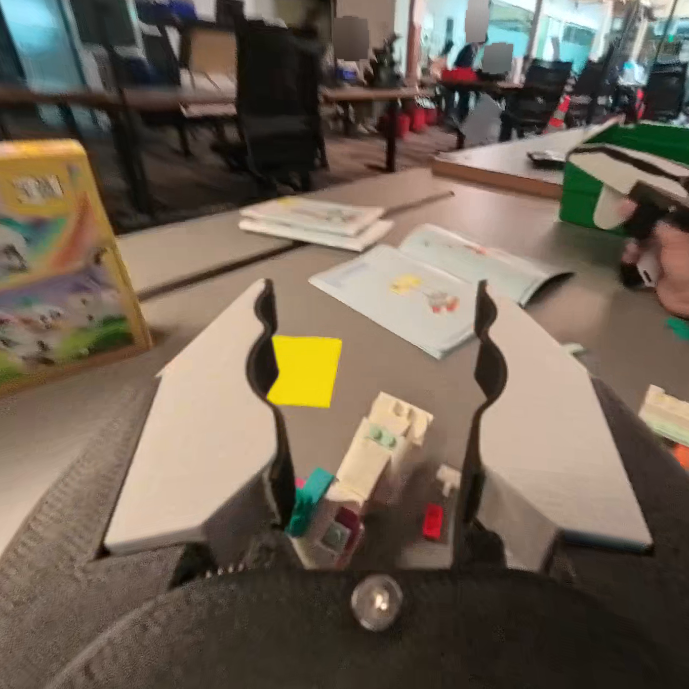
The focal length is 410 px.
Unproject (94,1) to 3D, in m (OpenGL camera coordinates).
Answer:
(-0.925, 1.300, -1.561)

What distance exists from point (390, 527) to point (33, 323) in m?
0.249

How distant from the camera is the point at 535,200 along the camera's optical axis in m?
0.685

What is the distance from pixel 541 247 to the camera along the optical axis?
505 millimetres

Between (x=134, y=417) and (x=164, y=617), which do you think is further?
(x=134, y=417)

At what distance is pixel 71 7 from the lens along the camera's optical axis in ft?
5.116

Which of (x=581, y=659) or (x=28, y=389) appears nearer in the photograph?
(x=581, y=659)

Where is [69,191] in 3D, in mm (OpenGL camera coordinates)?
(-158, 91, -250)

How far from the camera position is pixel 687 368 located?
0.299m

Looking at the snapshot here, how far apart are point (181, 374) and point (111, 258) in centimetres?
22.9

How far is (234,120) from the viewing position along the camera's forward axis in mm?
1990

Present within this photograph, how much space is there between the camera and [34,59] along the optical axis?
5095mm

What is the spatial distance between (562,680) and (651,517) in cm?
3.1

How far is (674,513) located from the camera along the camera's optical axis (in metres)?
0.061

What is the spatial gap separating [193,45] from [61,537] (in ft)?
9.122

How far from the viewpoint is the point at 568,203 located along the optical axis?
0.566 metres

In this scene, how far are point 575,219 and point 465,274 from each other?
288 mm

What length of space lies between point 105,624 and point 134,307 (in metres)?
0.282

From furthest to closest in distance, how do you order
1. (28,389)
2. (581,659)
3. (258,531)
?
(28,389)
(258,531)
(581,659)

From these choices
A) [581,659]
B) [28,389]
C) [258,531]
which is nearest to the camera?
[581,659]

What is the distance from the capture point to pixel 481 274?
41.5 centimetres

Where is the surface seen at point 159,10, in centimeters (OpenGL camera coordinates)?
(-150.0, 277.1, -337.2)
